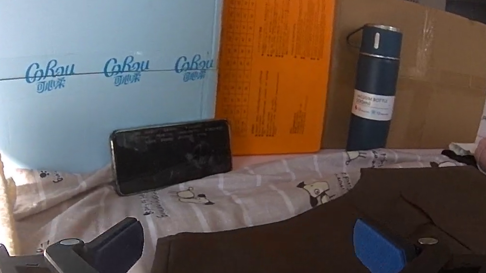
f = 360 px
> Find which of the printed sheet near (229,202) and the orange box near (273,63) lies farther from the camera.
orange box
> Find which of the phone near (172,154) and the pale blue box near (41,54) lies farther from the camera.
phone
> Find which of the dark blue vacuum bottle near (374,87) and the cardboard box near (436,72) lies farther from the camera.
cardboard box
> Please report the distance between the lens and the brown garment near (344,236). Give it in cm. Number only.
29.6
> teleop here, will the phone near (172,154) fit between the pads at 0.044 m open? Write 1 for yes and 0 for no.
0
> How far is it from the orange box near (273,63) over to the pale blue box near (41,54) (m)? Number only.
0.308
